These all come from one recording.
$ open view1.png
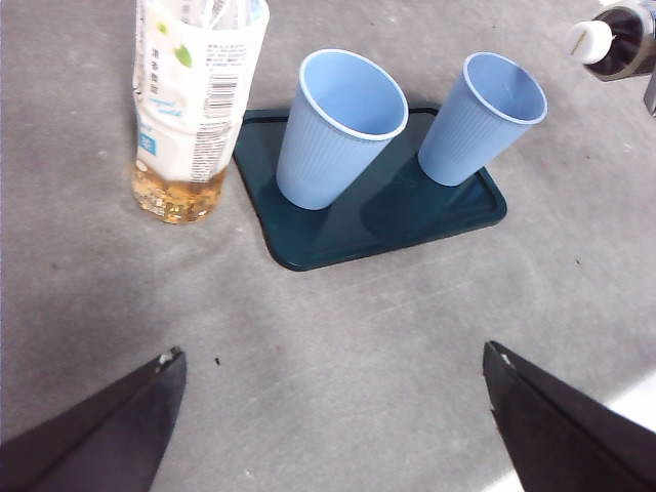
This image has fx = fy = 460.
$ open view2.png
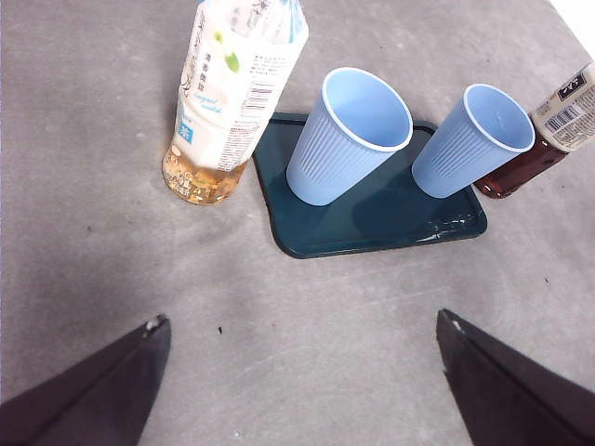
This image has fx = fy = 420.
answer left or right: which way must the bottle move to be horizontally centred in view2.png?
Left.
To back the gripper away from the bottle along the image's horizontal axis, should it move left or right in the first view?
Right.
